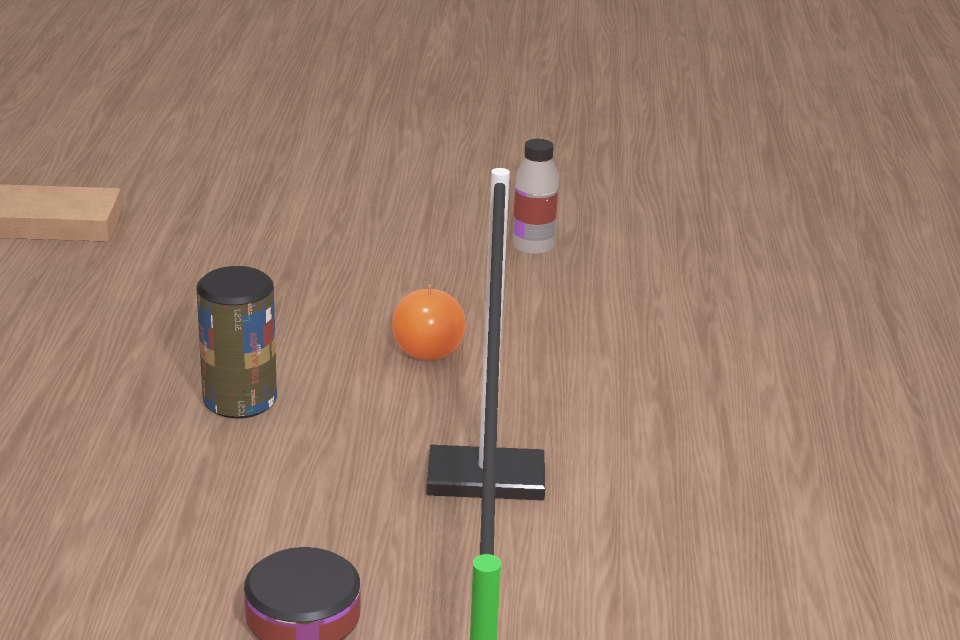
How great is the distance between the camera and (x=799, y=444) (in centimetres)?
144.7

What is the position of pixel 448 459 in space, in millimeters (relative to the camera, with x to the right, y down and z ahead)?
(-27, 117, 1380)

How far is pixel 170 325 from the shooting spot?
5.204 feet

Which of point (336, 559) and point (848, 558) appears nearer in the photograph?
point (336, 559)

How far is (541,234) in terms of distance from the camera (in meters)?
1.74

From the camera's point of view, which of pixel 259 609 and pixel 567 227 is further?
pixel 567 227

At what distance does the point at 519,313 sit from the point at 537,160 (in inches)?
6.86

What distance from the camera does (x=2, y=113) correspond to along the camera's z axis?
2018 millimetres

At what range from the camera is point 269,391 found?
1450 millimetres

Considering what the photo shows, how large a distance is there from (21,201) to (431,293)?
506 mm

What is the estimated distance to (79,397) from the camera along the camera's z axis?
57.87 inches

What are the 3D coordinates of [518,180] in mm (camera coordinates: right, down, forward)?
(40, -146, 1716)

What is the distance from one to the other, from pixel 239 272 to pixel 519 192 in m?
0.40

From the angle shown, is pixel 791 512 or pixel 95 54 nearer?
pixel 791 512

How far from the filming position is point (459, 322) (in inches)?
60.04

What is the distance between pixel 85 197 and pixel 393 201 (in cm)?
33.6

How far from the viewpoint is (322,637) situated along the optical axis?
1182 millimetres

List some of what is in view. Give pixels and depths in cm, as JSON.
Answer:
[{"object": "can", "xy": [302, 596], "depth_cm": 118.8}]
